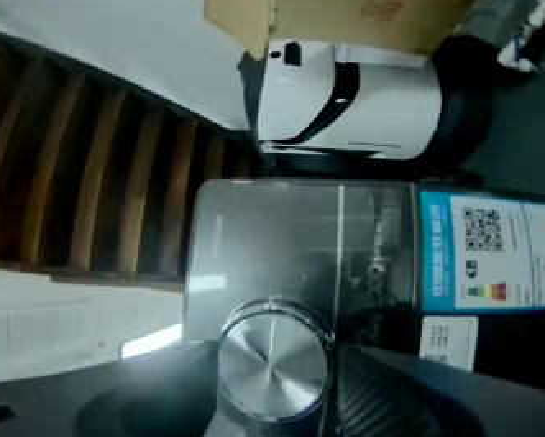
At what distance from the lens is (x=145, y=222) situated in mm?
1411

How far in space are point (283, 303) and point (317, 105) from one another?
960 millimetres

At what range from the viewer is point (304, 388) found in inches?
4.15

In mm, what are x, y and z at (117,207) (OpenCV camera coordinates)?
(-938, -69, 1348)

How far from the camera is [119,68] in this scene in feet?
4.102

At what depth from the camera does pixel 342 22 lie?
17.64 inches

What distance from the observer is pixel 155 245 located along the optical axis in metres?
1.520

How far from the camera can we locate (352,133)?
1.001m

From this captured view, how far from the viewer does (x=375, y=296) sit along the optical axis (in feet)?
0.393

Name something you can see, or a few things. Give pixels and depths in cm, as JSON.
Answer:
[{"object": "brushed-metal dial", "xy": [274, 370], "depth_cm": 10.7}]

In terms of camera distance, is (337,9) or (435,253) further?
(337,9)

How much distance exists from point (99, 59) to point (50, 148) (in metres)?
0.616

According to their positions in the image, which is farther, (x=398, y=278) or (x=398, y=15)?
(x=398, y=15)

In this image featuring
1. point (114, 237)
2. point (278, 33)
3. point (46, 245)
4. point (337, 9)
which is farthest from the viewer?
point (114, 237)

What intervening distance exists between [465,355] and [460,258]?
5.3cm

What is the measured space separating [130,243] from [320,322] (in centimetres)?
149.4

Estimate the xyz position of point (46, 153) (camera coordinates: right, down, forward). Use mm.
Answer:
(-1202, -355, 1023)

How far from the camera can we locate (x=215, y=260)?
0.473 feet
